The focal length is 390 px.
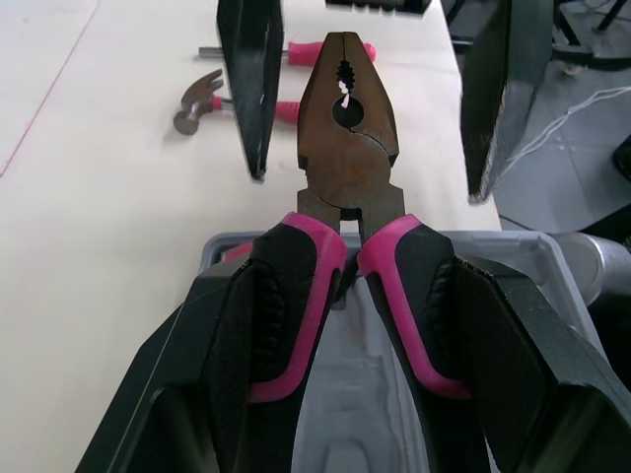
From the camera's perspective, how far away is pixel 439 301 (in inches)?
3.11

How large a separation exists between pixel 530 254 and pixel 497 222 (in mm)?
42

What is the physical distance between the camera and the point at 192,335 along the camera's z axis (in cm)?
6.3

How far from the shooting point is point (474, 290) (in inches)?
3.00

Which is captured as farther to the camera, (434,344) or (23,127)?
(23,127)

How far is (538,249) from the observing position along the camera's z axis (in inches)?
10.59

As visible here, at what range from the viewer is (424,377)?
0.240 feet

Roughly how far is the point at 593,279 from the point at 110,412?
1.355ft

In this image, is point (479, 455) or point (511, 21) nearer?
point (479, 455)

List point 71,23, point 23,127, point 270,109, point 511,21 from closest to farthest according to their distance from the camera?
point 511,21, point 270,109, point 23,127, point 71,23

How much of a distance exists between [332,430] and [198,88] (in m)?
0.289

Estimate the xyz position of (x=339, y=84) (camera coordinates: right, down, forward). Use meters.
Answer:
(0.007, -0.044, 0.112)

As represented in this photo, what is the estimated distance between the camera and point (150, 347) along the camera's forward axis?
6.6 centimetres

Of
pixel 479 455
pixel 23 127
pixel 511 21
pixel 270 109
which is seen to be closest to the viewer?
pixel 479 455

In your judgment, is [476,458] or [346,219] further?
[346,219]

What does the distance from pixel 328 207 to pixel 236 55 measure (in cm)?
4.8

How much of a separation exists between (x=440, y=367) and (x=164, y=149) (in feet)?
1.040

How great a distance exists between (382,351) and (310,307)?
17.0 cm

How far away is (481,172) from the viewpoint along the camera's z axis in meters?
0.106

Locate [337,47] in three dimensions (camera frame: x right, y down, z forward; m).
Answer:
(0.006, -0.055, 0.112)

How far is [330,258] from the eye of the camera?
0.084 meters

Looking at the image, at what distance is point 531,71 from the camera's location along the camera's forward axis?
0.316 ft

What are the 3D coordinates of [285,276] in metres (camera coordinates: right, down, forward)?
(-0.007, 0.008, 0.082)
